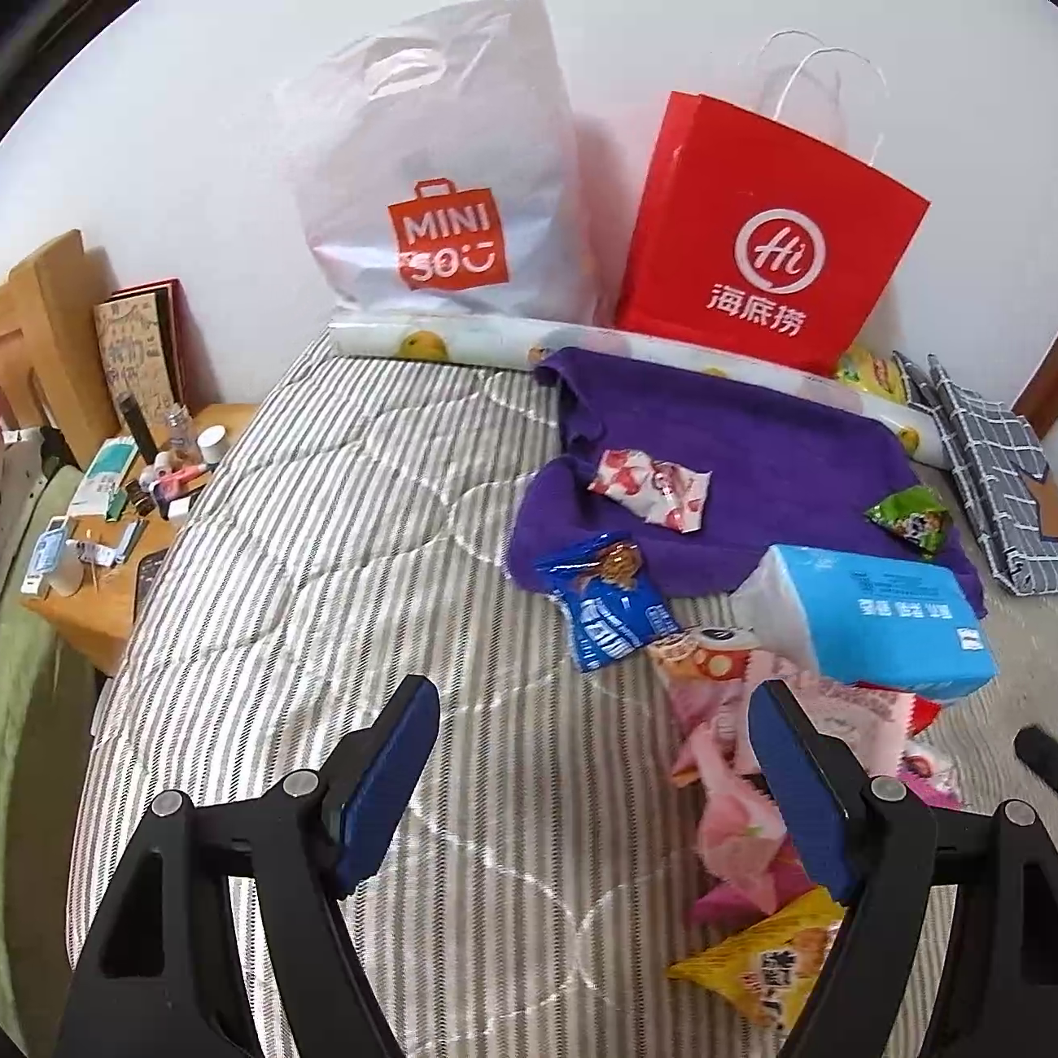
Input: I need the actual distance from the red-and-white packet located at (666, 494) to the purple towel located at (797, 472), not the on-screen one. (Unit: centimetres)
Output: 16.1 centimetres
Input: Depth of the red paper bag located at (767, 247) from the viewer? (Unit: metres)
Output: 0.364 metres
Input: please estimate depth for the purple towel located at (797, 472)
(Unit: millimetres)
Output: 396 millimetres
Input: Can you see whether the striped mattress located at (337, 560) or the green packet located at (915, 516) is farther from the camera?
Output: the green packet
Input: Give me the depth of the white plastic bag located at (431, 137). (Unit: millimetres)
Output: 247 millimetres
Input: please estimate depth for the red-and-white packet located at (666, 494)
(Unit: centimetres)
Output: 30.3 centimetres
